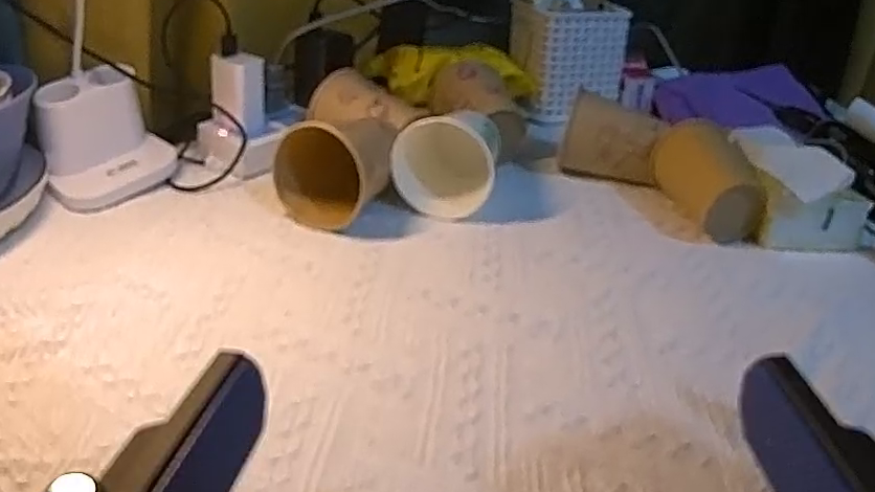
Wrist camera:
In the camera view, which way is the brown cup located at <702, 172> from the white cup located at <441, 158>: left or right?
Right
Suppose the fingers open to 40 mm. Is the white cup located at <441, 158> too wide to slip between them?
Yes
